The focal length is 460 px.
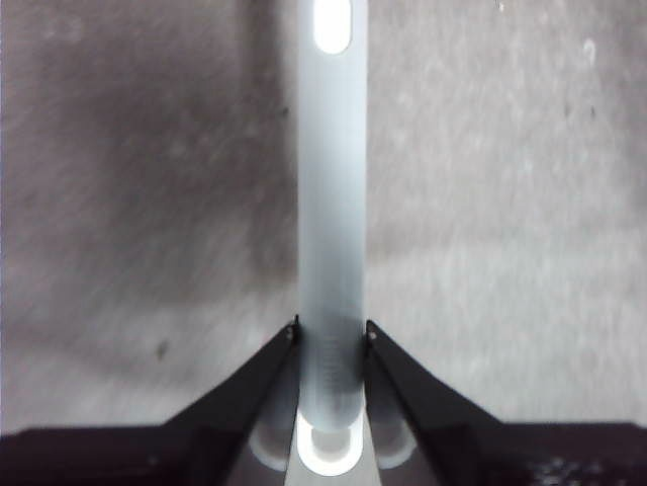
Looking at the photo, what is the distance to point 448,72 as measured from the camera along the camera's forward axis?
0.882 ft

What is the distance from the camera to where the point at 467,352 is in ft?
0.810

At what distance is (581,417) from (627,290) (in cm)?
8.9

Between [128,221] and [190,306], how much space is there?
0.144ft

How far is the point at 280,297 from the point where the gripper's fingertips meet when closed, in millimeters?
82

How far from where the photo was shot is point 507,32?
29.1cm

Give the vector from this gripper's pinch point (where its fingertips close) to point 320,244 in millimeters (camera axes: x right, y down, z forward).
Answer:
(-2, -27, -20)

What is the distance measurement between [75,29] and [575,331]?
0.305 meters

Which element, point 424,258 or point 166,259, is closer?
point 166,259

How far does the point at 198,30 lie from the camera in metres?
0.216

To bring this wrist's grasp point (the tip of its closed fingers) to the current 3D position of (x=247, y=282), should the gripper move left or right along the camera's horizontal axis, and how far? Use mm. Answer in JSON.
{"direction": "left", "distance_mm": 38}

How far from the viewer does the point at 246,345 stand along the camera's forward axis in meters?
0.203

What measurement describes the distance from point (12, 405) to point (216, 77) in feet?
0.521

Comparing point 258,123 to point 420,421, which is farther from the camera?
point 258,123

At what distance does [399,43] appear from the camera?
0.849ft

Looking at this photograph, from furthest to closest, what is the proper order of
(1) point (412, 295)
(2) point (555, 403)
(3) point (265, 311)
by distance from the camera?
1. (2) point (555, 403)
2. (1) point (412, 295)
3. (3) point (265, 311)

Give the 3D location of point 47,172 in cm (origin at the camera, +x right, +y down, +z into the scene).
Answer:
(-11.3, -2.8, 18.4)

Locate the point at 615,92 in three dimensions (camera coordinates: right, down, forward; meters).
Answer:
(0.197, -0.105, 0.320)

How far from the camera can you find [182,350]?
0.193 m

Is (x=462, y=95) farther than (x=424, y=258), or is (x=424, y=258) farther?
(x=462, y=95)

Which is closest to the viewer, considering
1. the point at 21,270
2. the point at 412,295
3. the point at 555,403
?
the point at 21,270

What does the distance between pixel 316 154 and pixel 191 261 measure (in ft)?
0.363

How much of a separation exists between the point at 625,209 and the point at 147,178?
0.973 feet

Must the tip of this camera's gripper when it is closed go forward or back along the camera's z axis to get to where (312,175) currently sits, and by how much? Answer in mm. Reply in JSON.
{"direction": "back", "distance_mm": 22}

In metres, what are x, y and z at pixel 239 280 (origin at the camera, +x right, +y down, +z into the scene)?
(-0.041, 0.017, 0.206)

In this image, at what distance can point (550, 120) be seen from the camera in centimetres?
29.3

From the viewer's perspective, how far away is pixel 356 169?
111mm
